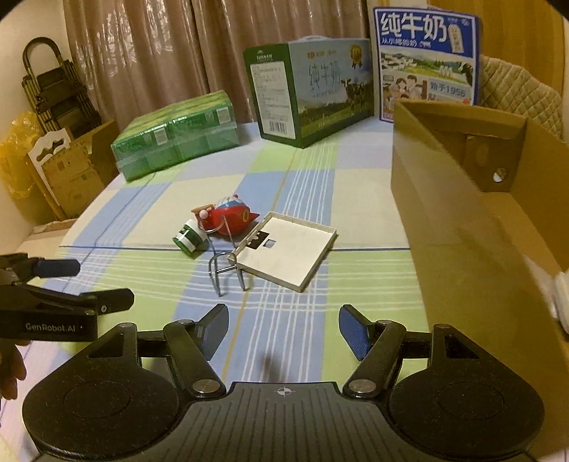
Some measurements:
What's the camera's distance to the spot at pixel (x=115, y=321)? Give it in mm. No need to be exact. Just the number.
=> 239
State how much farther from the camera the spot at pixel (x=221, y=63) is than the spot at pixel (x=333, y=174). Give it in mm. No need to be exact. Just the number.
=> 741
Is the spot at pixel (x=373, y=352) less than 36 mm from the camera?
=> nope
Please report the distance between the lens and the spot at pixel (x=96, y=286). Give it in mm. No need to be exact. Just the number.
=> 284
